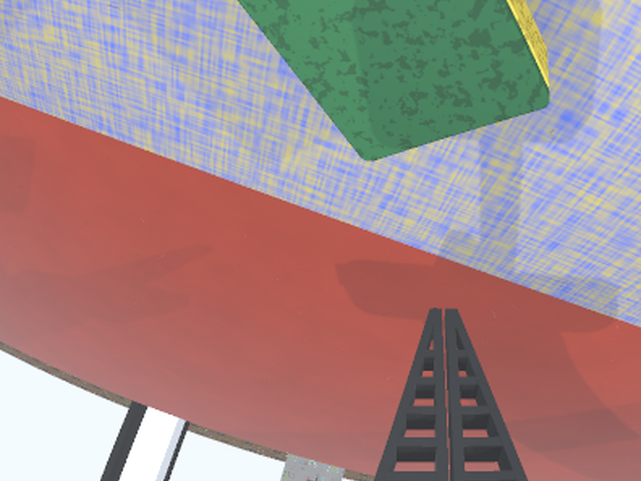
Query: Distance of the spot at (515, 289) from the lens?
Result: 23.8 cm
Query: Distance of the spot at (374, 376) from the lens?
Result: 36.3 cm
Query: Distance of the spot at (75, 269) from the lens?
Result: 37.7 cm
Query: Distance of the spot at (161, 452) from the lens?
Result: 175.7 cm
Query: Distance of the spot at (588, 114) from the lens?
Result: 15.2 cm
